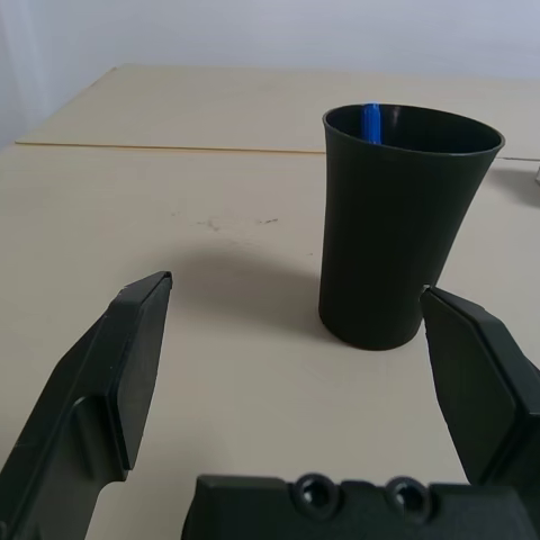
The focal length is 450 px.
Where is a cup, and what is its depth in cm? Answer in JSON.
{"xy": [405, 224], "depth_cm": 20.0}
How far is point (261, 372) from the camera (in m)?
0.238
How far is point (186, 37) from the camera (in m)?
1.133
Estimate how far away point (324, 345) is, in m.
0.257
